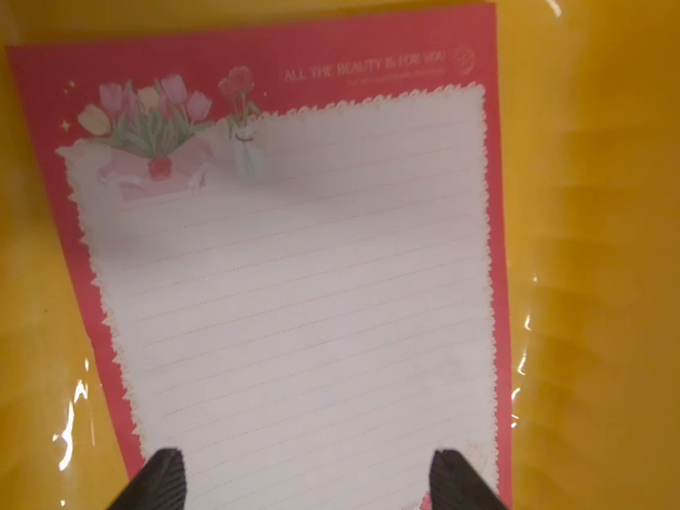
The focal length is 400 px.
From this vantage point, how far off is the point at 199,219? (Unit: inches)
5.1
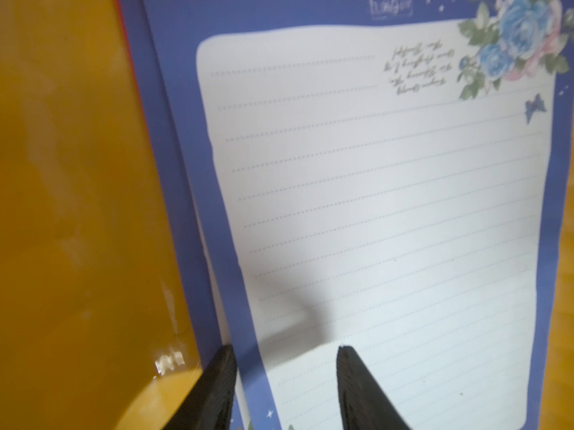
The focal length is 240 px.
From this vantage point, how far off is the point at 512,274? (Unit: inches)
5.1
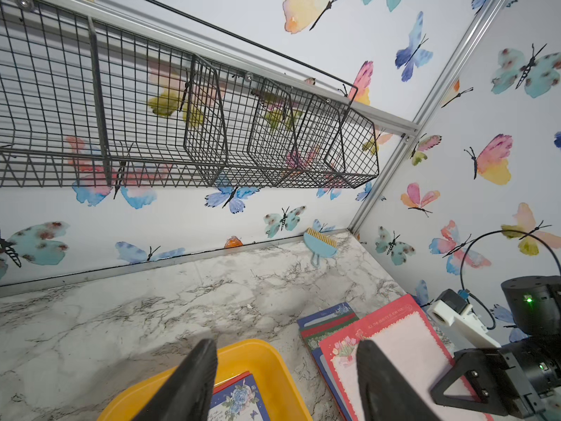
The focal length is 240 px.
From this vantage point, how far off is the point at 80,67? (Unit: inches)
10.8
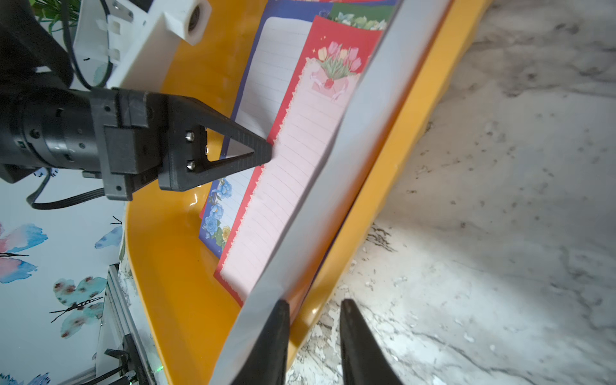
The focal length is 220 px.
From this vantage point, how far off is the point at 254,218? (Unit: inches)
7.9
